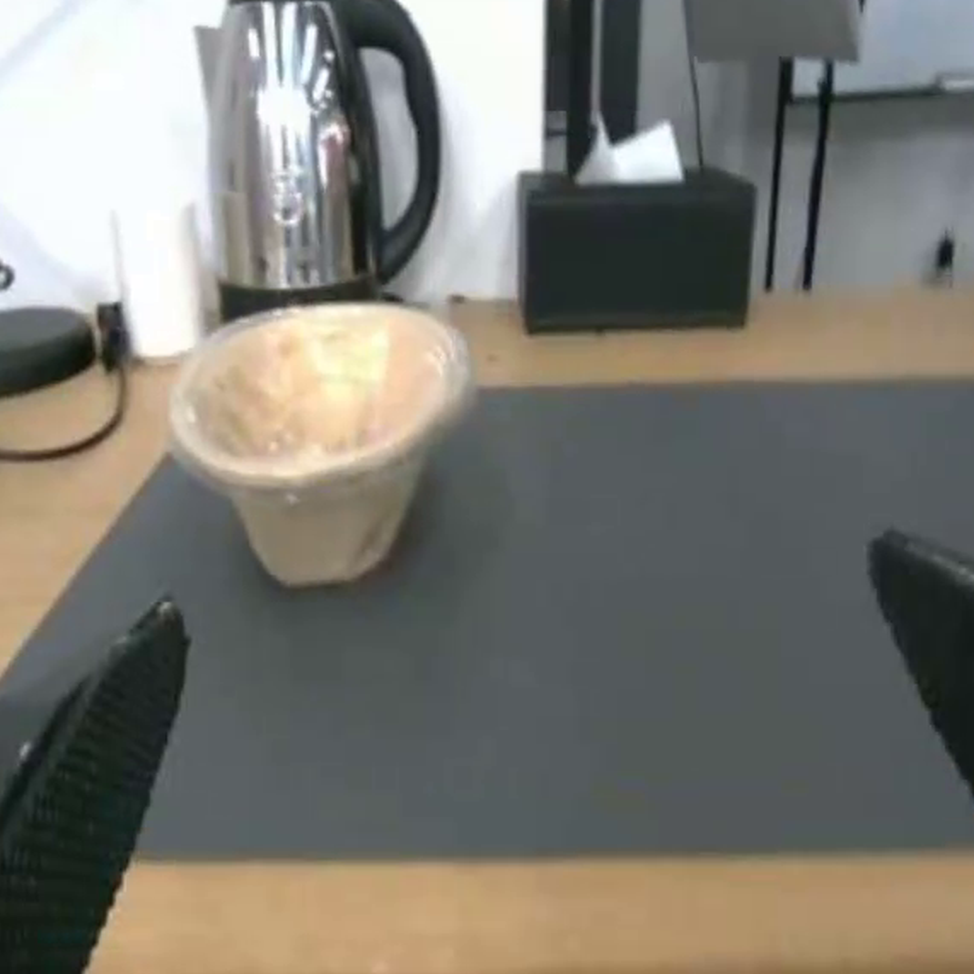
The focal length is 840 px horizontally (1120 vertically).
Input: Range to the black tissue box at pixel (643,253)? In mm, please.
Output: 716 millimeters
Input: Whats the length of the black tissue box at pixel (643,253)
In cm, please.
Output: 20.1 centimeters
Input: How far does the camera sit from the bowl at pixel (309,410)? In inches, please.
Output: 18.6 inches
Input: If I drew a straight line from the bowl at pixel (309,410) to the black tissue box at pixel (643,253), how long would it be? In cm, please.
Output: 36.8 centimeters
